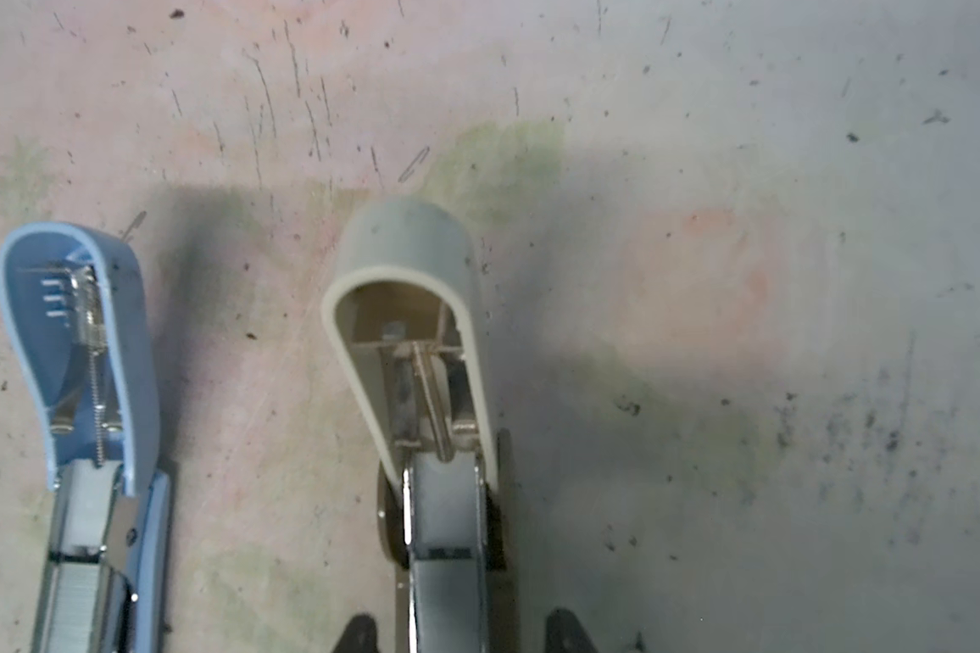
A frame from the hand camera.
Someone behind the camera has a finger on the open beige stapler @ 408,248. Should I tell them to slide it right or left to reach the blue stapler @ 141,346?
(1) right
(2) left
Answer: 2
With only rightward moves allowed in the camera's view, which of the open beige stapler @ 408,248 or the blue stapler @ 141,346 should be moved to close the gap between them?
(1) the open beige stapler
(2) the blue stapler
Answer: 2
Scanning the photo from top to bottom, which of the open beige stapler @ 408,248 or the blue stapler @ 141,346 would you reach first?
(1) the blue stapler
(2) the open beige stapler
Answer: 2
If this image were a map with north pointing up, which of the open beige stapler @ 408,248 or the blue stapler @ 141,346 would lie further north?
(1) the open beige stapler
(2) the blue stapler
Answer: 1
